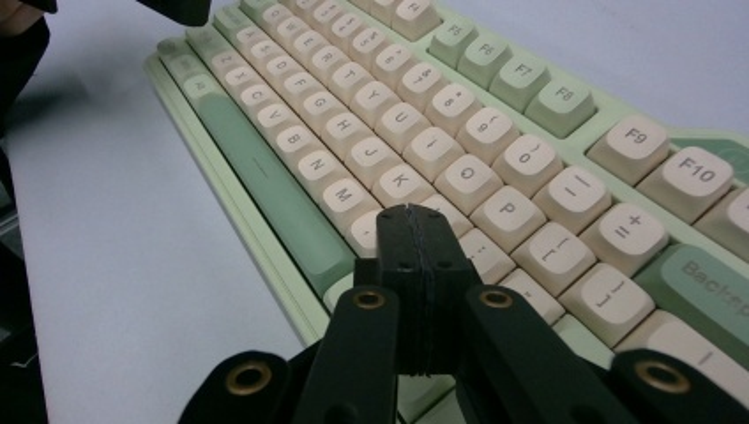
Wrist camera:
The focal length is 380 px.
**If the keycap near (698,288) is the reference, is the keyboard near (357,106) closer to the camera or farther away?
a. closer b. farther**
b

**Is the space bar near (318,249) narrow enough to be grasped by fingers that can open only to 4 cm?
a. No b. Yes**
b

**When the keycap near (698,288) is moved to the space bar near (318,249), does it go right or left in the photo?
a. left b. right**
a

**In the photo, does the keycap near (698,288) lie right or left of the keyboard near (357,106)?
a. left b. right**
b

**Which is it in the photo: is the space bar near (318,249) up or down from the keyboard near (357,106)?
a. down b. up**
a

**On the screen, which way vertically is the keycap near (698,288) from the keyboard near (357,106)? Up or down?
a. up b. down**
b

